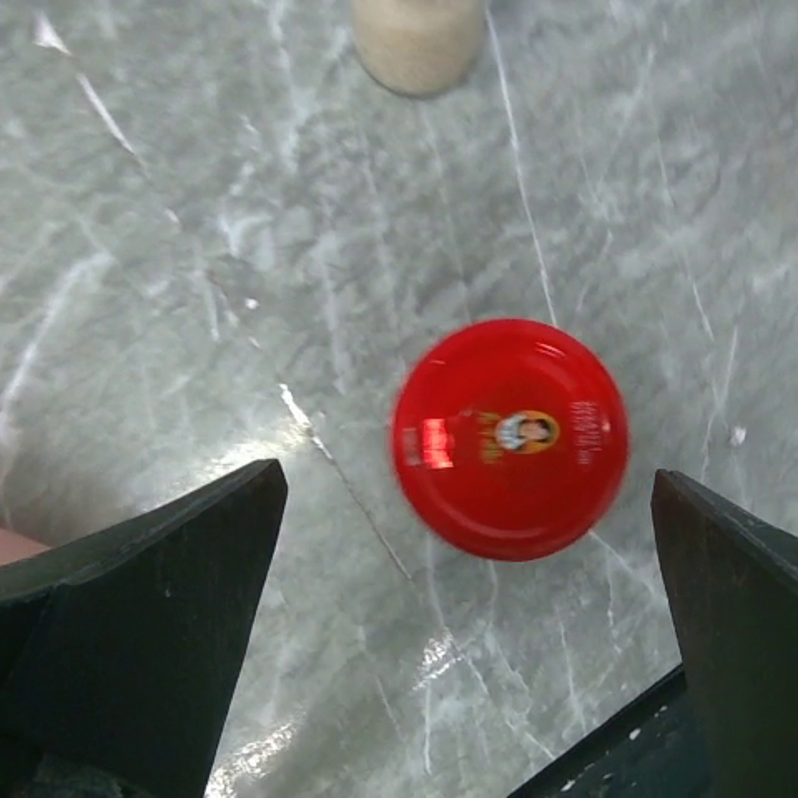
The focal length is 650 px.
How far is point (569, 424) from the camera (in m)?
0.175
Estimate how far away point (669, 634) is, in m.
0.311
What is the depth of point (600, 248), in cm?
32.7
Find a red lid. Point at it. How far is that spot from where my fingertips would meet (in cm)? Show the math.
Where the fingertips would meet: at (467, 480), depth ≈ 14.9 cm
Red lid: at (507, 423), depth ≈ 17.3 cm
Forward = object depth - fingertip depth = 17.3 - 14.9 = 2.4 cm
Right of the fingertips ≈ 1.0 cm
Down from the fingertips ≈ -1.2 cm
Straight-line distance = sqrt(forward^2 + right^2 + down^2) = sqrt(2.4^2 + 1.0^2 + (-1.2)^2) = 2.9 cm
